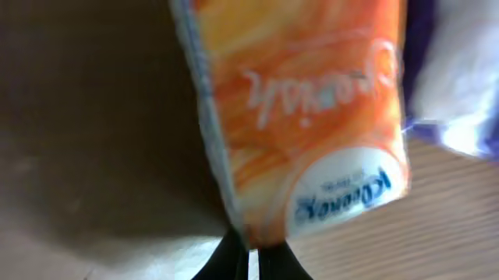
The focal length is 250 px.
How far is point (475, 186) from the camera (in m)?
0.125
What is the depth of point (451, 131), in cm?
6.5
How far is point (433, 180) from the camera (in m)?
0.116
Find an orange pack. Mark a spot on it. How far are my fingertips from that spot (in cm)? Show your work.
Where the fingertips would meet: at (249, 230), depth ≈ 9.5 cm
Orange pack: at (293, 61), depth ≈ 6.5 cm
Ahead = object depth - fingertip depth = 6.5 - 9.5 = -3.0 cm
Right of the fingertips ≈ 1.2 cm
Down from the fingertips ≈ -5.4 cm
Straight-line distance = sqrt(ahead^2 + right^2 + down^2) = sqrt((-3.0)^2 + 1.2^2 + (-5.4)^2) = 6.3 cm
